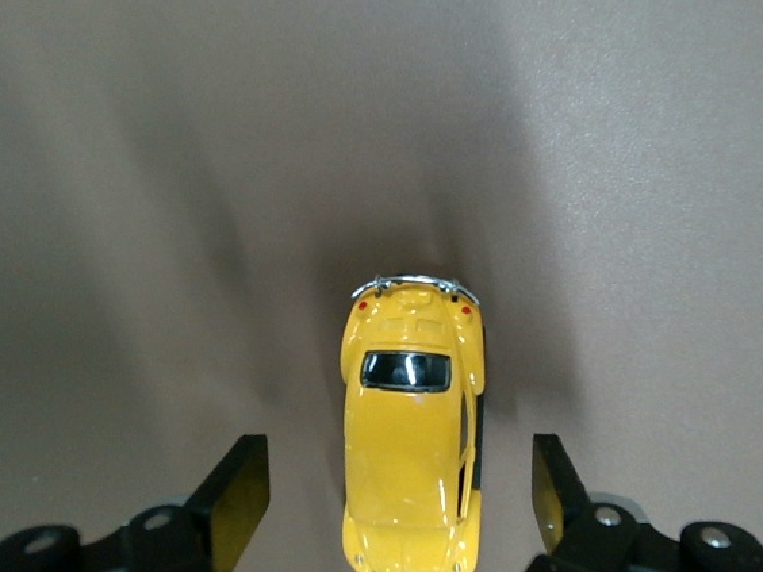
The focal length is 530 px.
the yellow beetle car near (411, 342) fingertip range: 38mm
